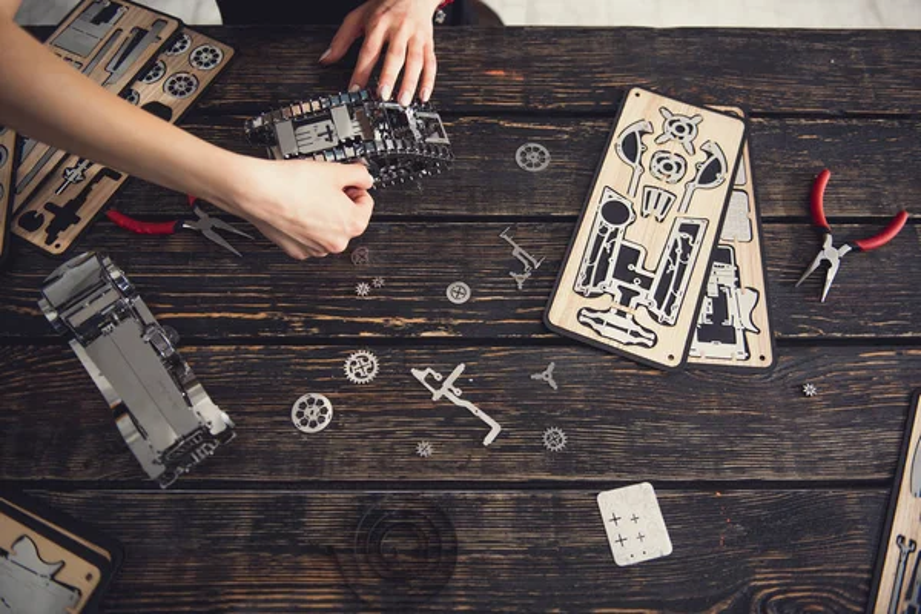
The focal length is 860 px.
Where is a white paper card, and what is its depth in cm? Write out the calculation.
Location: (634, 524)
Edge pixels: (620, 488), (648, 559)
Size in pixels = √((648 - 620)² + (559 - 488)²) = 76 px
Physical size ≈ 5.7 cm
Depth = focal length × physical size / size in pixels = 860 × 5.7 / 76 = 64.5 cm
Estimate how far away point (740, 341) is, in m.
0.697
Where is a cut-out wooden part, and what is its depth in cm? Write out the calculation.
Location: (650, 231)
Edge pixels: (610, 350), (689, 105)
Size in pixels = √((689 - 610)² + (350 - 105)²) = 257 px
Physical size ≈ 22.0 cm
Depth = focal length × physical size / size in pixels = 860 × 22.0 / 257 = 73.6 cm
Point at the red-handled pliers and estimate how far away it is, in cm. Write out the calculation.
Location: (178, 224)
Edge pixels: (106, 215), (250, 237)
Size in pixels = √((250 - 106)² + (237 - 215)²) = 146 px
Physical size ≈ 12.1 cm
Depth = focal length × physical size / size in pixels = 860 × 12.1 / 146 = 71.3 cm
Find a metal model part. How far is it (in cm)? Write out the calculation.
Location: (134, 369)
Edge pixels: (63, 264), (198, 461)
Size in pixels = √((198 - 63)² + (461 - 264)²) = 239 px
Physical size ≈ 18.3 cm
Depth = focal length × physical size / size in pixels = 860 × 18.3 / 239 = 65.8 cm
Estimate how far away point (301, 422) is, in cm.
66.9
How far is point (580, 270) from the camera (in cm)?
71.8
